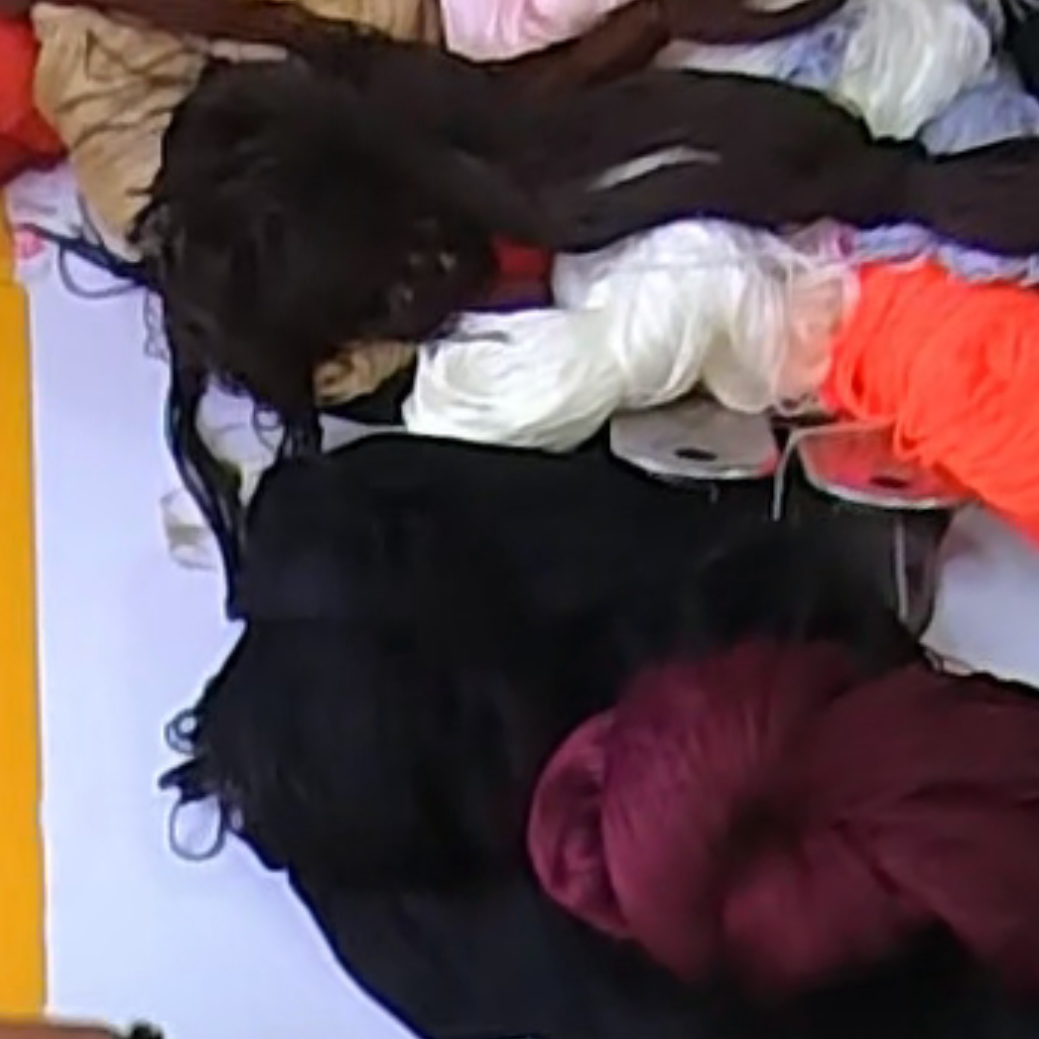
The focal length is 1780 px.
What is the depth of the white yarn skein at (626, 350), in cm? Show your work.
Edge pixels: (413, 373), (842, 300)
Physical span ~ 14.7 cm
Apparent span = sqrt((842 - 413)**2 + (373 - 300)**2) = 435 px
Depth = focal length * physical span / apparent span = 1780 * 14.7 / 435 = 60.2 cm
